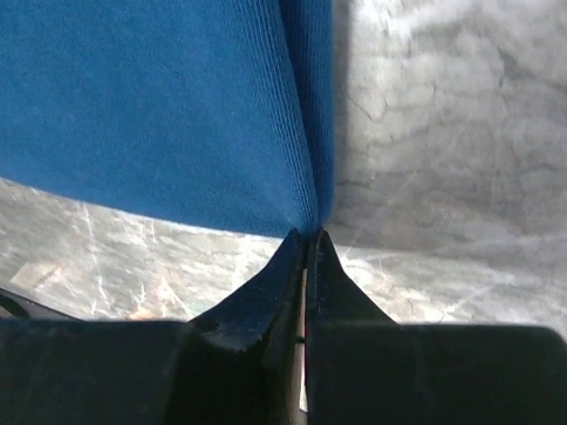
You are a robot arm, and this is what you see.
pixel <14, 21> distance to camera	124 mm
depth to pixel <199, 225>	168 mm
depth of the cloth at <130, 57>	117 mm
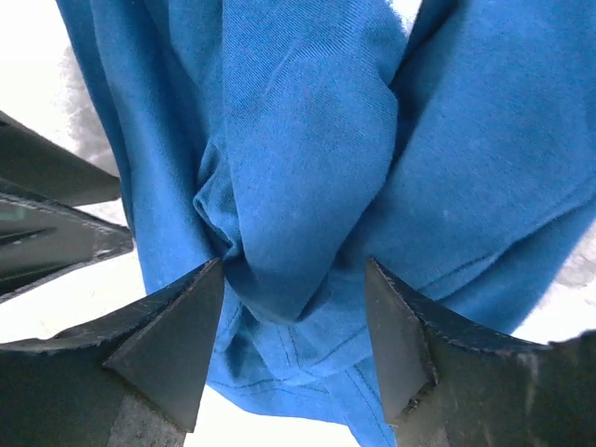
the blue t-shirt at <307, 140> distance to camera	120 mm
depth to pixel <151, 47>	160 mm
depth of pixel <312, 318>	169 mm
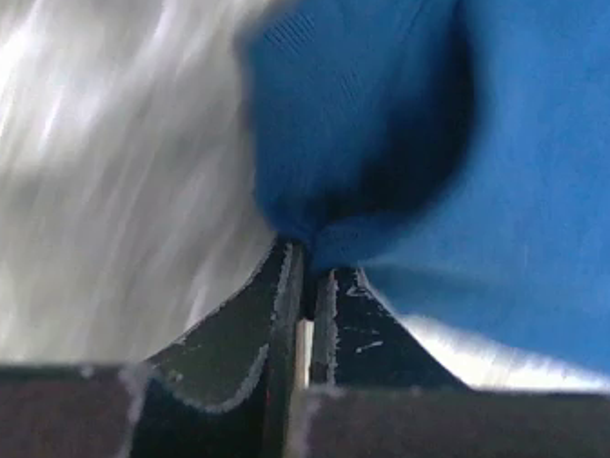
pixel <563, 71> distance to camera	169 mm
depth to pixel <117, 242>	137 mm
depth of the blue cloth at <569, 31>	165 mm
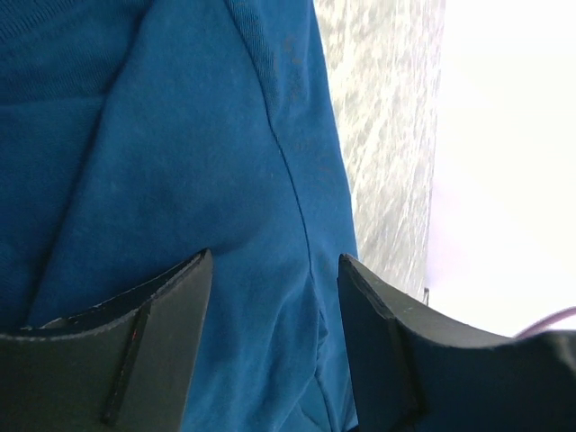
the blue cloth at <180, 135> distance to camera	121 mm
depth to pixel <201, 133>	128 mm
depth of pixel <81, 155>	98 mm
